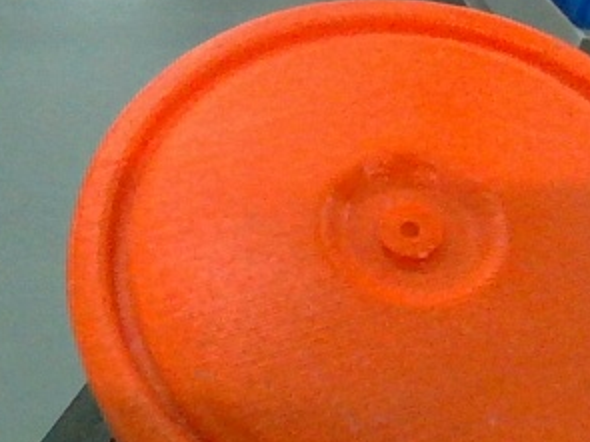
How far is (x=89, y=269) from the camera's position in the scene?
0.201 ft

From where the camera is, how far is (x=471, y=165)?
65 mm

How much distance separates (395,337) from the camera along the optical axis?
0.203 ft

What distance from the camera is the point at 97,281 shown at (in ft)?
0.200

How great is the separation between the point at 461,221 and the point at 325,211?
1.1 centimetres

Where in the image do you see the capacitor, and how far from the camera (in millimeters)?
(419,289), 63 millimeters

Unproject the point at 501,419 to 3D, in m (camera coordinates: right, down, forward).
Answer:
(0.015, 0.015, 0.061)

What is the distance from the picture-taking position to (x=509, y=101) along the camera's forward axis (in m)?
0.067

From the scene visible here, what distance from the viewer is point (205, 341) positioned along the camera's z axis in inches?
2.39

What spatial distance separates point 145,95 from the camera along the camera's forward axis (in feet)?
0.215

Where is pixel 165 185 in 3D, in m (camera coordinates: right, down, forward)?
(-0.010, -0.003, 0.063)

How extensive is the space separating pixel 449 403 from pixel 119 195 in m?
0.030

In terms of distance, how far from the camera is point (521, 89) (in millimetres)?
68
